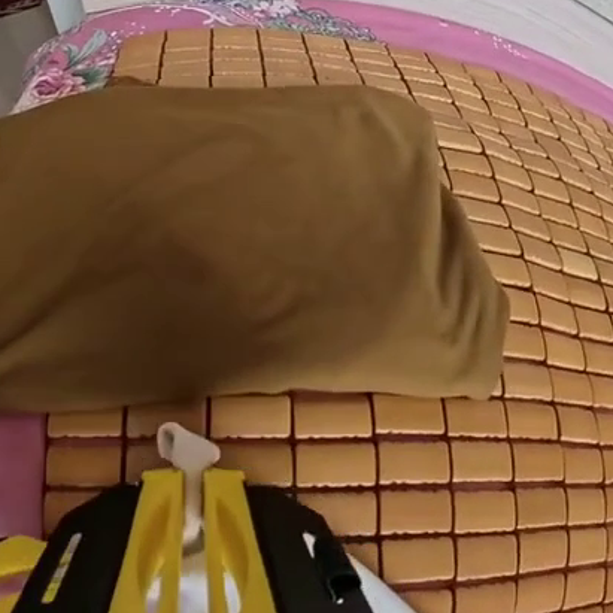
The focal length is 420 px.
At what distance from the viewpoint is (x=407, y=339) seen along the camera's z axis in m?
0.212

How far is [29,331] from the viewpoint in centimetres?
18.7

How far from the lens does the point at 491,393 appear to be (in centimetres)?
22.0

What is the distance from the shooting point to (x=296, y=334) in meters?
0.203

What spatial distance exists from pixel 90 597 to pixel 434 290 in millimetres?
208

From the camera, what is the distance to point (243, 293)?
209 millimetres

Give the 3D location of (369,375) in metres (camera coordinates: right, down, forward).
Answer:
(0.031, 0.032, 0.205)

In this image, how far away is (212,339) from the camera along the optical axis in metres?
0.197

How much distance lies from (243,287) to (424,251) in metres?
0.097

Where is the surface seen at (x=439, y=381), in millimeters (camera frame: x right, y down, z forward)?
(68, 34, 213)

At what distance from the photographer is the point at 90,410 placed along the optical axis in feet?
0.594

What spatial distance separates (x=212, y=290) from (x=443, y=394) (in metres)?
0.127

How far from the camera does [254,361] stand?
0.645 ft

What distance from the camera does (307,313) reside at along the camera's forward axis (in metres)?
0.208

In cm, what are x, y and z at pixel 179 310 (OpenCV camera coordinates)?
(-6.0, 0.1, 20.0)
